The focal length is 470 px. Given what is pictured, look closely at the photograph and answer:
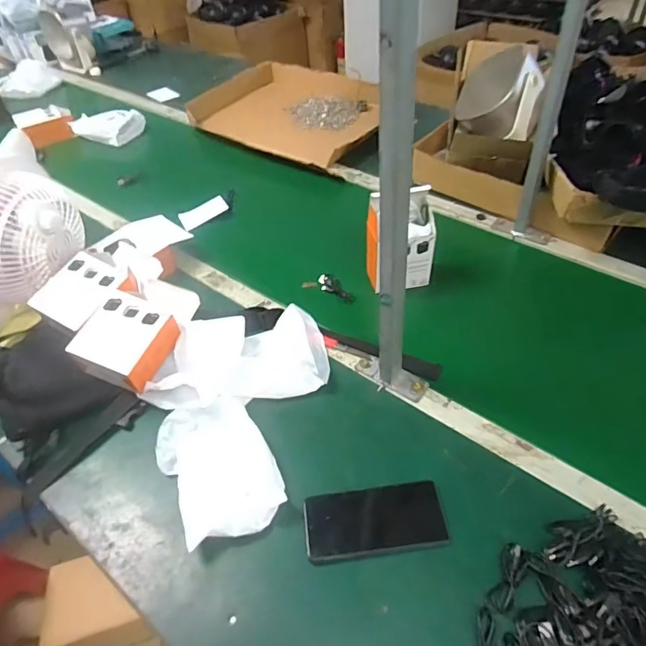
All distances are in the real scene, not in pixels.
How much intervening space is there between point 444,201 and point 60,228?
702mm

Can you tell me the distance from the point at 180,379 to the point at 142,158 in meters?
0.763

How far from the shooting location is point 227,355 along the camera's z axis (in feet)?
2.237

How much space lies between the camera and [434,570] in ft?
1.627

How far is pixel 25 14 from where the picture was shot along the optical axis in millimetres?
1550

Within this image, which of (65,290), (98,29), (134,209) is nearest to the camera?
(65,290)

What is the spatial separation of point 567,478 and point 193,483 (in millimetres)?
451

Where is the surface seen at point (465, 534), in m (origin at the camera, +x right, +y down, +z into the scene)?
(0.161, 0.239, 0.517)

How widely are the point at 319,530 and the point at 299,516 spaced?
30mm

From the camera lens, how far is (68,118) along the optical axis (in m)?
1.280

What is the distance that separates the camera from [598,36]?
85.54 inches

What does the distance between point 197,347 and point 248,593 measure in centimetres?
33.0

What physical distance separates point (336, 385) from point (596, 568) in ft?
1.199

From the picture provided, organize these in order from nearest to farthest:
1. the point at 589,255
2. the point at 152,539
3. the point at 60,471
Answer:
1. the point at 152,539
2. the point at 60,471
3. the point at 589,255

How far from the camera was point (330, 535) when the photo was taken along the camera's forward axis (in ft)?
1.715

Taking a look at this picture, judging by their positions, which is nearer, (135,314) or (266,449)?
(266,449)

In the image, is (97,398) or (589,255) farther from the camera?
(589,255)

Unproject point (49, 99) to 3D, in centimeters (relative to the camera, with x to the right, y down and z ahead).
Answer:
(-88.1, -71.8, 156.6)

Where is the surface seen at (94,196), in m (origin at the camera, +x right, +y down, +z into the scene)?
(-0.501, -0.276, 1.056)

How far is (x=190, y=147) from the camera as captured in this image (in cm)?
119.4

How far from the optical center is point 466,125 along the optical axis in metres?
0.916

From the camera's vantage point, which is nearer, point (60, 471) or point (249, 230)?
point (60, 471)

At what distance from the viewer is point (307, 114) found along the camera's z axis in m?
1.262
